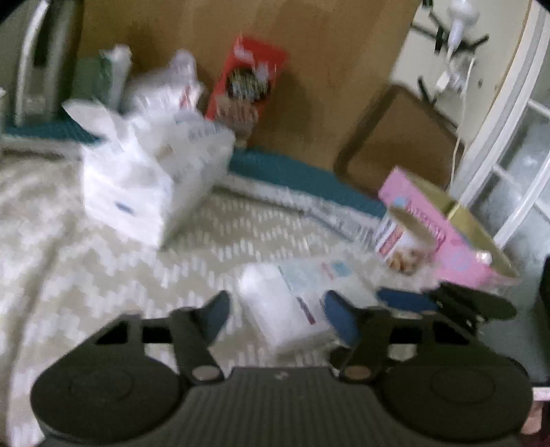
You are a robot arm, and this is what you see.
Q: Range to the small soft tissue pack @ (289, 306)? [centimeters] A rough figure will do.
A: 15 cm from the camera.
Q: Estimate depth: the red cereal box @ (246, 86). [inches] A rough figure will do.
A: That's 13 in.
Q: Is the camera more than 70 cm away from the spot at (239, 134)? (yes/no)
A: no
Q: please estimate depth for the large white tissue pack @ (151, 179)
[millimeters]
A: 147 mm, roughly.
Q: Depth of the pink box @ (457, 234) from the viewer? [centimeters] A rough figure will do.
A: The camera is 31 cm from the pink box @ (457, 234).
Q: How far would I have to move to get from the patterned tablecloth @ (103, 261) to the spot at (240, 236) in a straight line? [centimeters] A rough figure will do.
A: It's about 12 cm.
